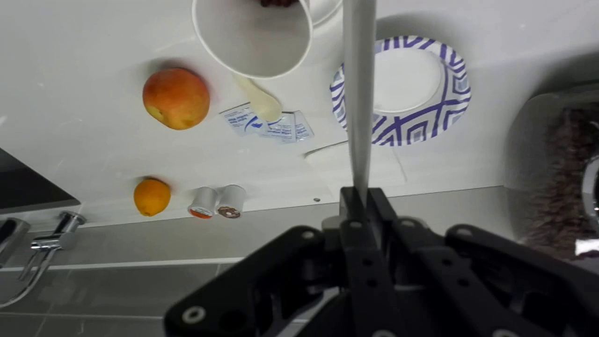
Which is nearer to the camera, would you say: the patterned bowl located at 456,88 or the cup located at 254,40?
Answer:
cup
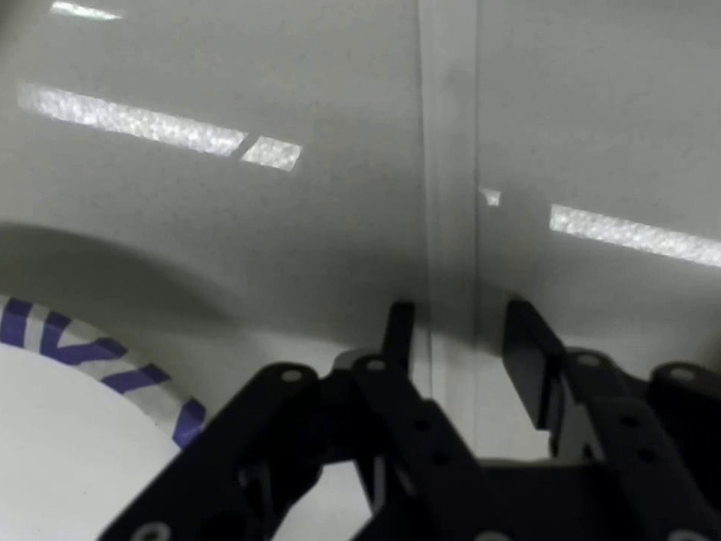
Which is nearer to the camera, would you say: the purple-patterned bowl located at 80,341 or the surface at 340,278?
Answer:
purple-patterned bowl located at 80,341
